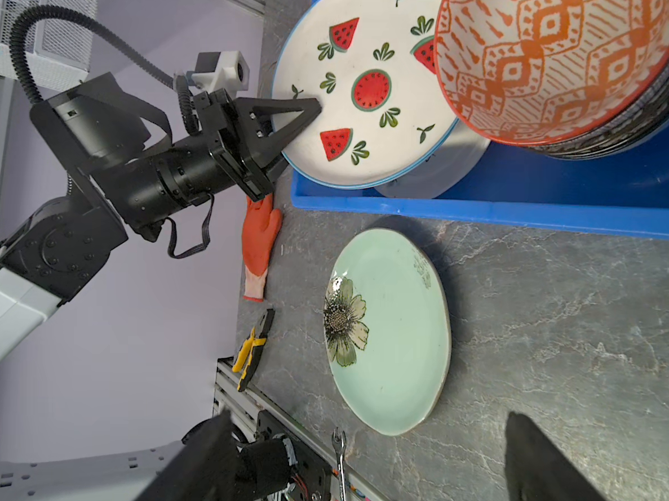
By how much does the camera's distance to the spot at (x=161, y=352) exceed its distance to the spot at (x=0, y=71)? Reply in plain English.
209 mm behind.
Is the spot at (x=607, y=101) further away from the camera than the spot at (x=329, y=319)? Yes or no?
no
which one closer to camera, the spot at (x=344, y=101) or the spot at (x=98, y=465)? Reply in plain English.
Looks like the spot at (x=344, y=101).
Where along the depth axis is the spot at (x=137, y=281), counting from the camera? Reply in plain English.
Approximately 755 mm.
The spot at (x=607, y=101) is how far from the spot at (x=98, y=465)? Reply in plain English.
Roughly 534 mm.
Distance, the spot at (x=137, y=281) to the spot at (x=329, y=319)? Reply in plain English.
It comes to 450 mm.
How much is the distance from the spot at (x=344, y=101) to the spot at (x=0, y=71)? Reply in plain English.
Straight line: 554 mm.
